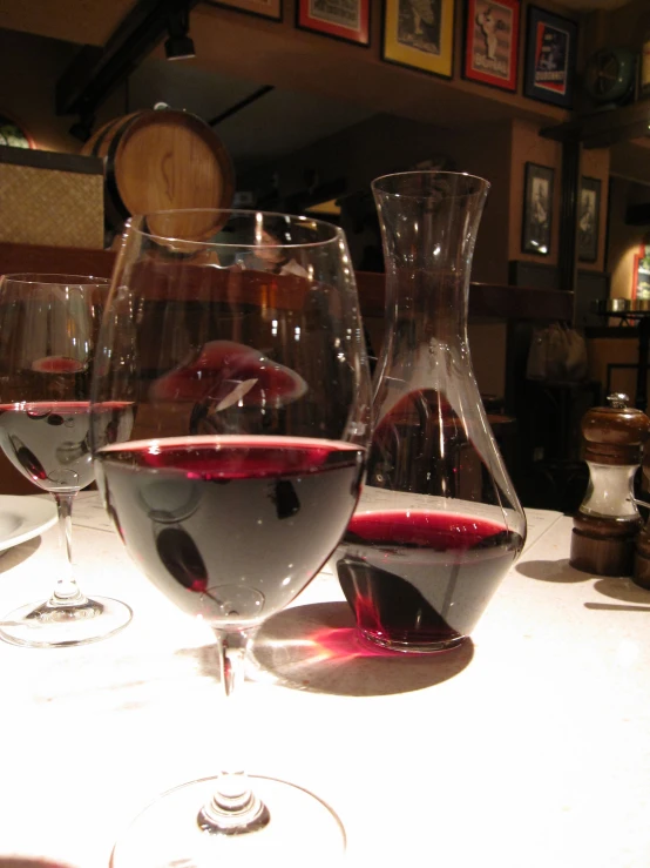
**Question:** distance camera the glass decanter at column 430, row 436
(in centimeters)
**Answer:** 59.3cm.

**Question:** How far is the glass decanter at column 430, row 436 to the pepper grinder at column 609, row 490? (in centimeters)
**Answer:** 19.6cm.

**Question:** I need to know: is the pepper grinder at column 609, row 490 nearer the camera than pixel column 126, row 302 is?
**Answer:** No.

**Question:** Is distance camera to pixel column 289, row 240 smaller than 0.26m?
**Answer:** No.

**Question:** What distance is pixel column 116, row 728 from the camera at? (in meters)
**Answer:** 0.503m.

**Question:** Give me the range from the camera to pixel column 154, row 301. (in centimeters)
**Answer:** 43.9cm.

